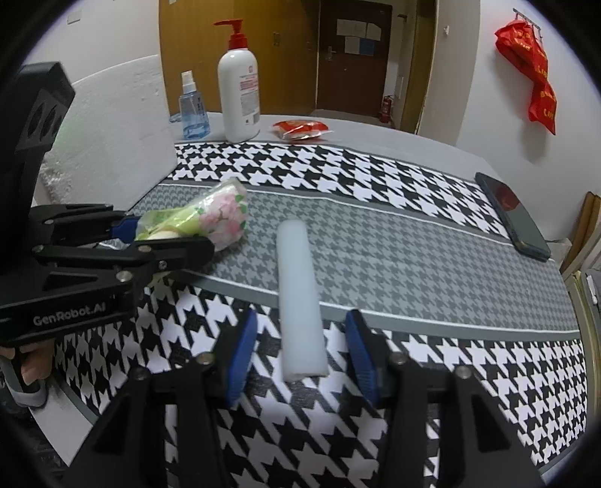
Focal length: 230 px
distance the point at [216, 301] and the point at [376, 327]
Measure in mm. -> Just about 99 millimeters.
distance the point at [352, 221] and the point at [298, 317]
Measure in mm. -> Just about 102 millimeters.
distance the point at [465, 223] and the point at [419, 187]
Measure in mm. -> Just about 69 millimeters.
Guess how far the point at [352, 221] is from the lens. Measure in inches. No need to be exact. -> Looks like 7 inches.
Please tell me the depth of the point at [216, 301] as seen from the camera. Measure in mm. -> Roughly 136 millimeters.
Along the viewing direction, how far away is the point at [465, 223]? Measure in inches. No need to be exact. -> Depth: 8 inches.
